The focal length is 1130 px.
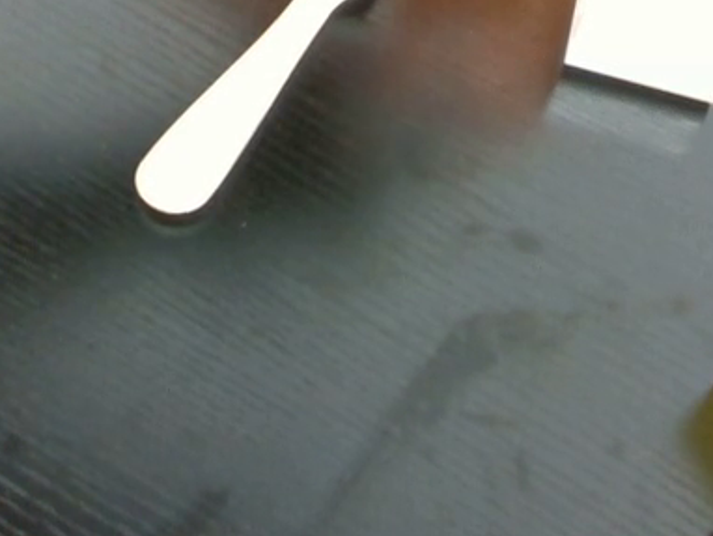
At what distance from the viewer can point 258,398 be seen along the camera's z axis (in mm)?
303

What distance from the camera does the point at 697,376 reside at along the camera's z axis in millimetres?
331

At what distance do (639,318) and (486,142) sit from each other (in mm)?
76

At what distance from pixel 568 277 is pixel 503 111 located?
0.067m

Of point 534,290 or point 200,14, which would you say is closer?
point 534,290

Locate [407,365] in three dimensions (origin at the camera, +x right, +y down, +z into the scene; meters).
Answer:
(0.014, 0.027, 0.317)

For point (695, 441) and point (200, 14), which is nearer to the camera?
point (695, 441)

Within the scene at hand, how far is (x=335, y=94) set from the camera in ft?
1.218

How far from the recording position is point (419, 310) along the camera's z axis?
32.8 cm

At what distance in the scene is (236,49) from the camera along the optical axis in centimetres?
37.5

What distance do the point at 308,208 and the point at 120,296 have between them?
0.064m

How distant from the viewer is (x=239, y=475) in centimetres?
29.0

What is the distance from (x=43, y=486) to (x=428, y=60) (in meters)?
0.193

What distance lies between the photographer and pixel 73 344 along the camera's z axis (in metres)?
0.303

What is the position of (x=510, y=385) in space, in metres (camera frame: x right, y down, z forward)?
(0.043, 0.033, 0.318)

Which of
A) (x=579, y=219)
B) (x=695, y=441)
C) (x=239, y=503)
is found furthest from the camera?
(x=579, y=219)

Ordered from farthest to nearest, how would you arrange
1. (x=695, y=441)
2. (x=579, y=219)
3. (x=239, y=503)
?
(x=579, y=219)
(x=695, y=441)
(x=239, y=503)

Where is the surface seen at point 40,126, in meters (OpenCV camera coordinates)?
(-0.096, -0.043, 0.343)

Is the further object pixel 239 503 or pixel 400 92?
pixel 400 92

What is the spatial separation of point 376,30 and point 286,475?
16.9 cm

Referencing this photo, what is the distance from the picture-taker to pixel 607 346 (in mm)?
332

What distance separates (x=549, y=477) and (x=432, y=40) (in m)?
0.163

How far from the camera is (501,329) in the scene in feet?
1.079
